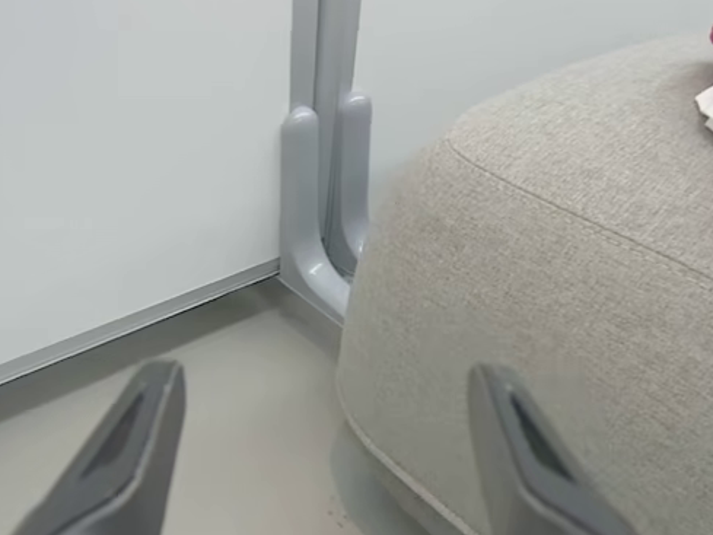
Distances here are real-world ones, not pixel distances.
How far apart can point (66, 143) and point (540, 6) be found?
578 millimetres

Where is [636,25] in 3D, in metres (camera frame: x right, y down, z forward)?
(0.380, -0.328, 1.035)

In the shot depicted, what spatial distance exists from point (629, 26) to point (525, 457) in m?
1.056

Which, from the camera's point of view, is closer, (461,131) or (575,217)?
(575,217)

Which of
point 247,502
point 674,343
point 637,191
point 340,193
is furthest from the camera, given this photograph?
point 340,193

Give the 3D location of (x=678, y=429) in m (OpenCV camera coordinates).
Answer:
(0.143, 0.072, 0.320)

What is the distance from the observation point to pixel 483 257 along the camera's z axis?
15.32 inches

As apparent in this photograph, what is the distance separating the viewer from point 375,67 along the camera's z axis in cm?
73.6

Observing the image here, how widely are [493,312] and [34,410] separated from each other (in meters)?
0.475

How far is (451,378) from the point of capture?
1.350ft

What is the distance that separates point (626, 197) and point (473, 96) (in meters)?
0.527

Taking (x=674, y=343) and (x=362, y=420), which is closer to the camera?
(x=674, y=343)

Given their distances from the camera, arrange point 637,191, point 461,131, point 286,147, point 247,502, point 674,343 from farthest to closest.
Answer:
point 286,147
point 247,502
point 461,131
point 637,191
point 674,343

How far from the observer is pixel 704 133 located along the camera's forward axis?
391 millimetres

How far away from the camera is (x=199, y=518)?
0.568 meters

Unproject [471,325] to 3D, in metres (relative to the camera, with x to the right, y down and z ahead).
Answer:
(0.063, 0.032, 0.394)

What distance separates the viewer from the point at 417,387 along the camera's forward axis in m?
0.437

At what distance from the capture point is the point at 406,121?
0.809m

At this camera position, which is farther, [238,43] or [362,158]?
[362,158]

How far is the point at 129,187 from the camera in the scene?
23.41 inches

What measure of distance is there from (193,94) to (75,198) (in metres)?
0.130

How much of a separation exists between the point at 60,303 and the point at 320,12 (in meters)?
0.345

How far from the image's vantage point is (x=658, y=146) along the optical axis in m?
0.385
